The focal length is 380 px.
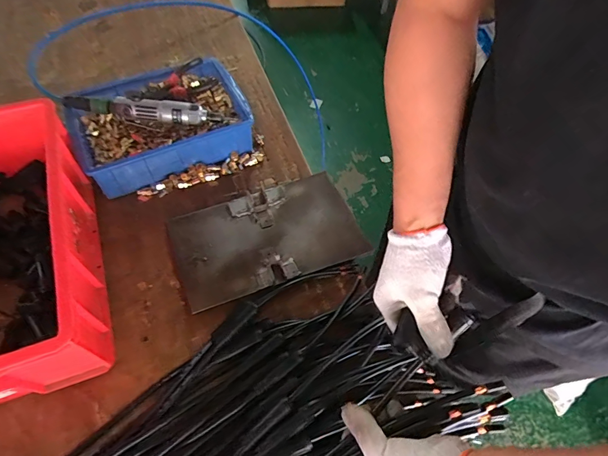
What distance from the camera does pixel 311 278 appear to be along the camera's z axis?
599mm

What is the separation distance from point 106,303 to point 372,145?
1.437 metres

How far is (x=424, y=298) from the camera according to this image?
0.398m

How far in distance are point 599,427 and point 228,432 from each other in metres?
1.274

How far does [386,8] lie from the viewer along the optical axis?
2082 mm

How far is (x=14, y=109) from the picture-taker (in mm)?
575

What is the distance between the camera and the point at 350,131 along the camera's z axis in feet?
5.835

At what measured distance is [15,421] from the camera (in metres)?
0.482

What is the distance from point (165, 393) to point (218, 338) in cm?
9.3

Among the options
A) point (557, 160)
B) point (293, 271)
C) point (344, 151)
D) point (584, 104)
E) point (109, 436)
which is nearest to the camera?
point (584, 104)

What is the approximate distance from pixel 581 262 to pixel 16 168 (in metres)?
0.791

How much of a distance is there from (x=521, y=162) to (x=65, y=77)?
0.905 m

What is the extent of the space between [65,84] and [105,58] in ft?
0.339

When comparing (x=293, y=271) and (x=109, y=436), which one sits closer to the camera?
(x=109, y=436)

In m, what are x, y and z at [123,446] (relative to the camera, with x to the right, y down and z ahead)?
(-0.217, 0.263, 0.462)

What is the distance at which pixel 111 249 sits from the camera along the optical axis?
62.7 centimetres

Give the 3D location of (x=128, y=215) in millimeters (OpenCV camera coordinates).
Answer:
(-301, -21, 660)

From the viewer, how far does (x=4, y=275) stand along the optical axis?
1.911 ft

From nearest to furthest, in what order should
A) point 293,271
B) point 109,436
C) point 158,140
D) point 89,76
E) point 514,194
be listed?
1. point 514,194
2. point 109,436
3. point 293,271
4. point 158,140
5. point 89,76

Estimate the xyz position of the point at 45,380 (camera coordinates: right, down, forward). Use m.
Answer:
(-0.329, 0.194, 0.490)

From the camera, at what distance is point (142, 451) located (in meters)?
0.460

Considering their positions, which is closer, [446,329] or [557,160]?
[557,160]
